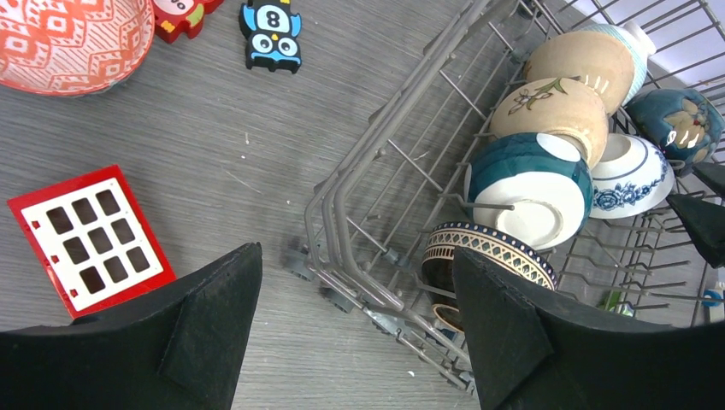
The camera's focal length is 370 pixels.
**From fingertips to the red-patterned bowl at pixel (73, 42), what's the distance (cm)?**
28.3 centimetres.

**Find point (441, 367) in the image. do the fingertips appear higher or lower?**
Higher.

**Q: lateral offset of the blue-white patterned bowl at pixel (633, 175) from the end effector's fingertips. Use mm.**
Right by 295 millimetres.

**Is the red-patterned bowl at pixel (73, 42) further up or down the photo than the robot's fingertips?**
Up.

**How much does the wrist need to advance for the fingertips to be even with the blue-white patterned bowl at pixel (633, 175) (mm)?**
198 millimetres.

